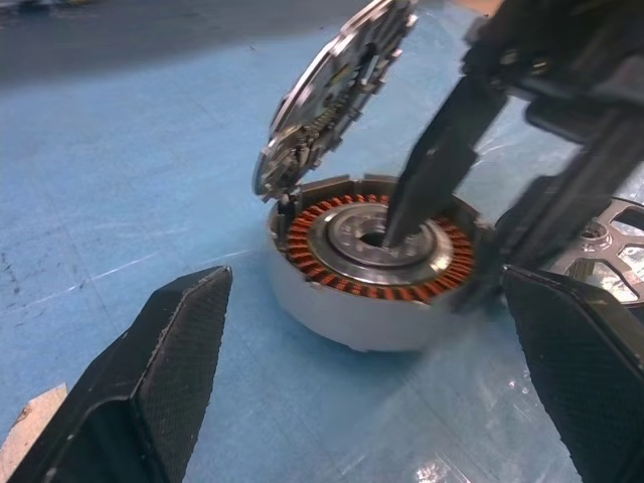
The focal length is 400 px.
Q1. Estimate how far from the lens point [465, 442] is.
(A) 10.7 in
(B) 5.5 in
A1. (B) 5.5 in

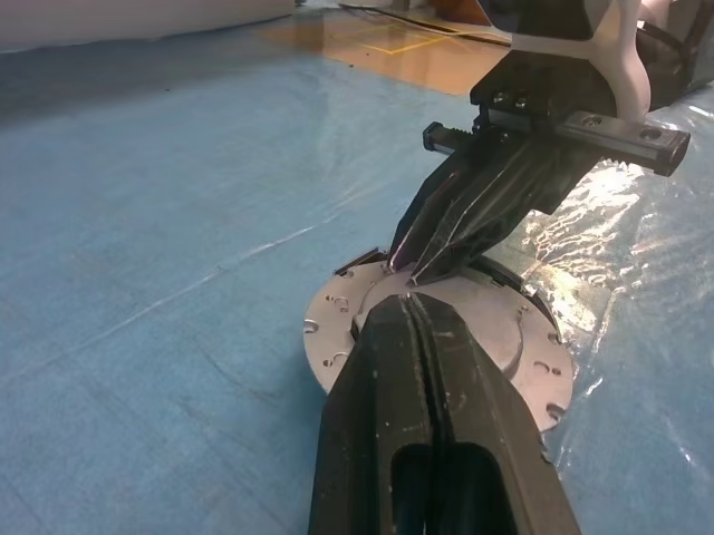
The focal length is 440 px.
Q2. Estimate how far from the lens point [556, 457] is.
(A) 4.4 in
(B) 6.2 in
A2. (B) 6.2 in

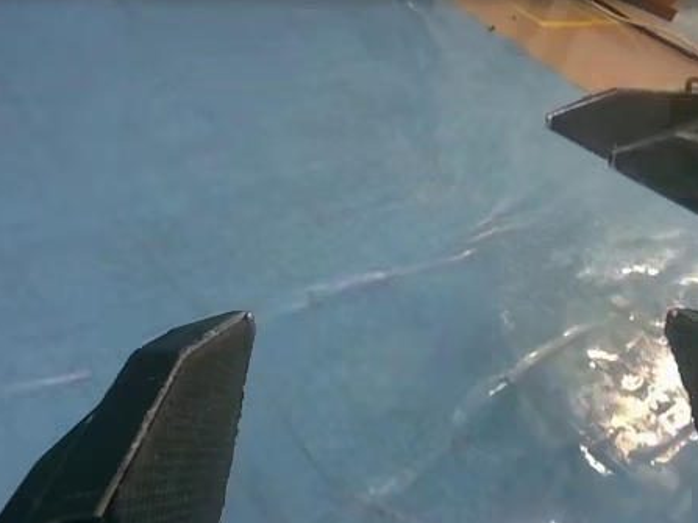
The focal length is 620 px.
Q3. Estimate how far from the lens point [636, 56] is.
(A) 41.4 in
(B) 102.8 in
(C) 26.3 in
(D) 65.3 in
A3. (C) 26.3 in

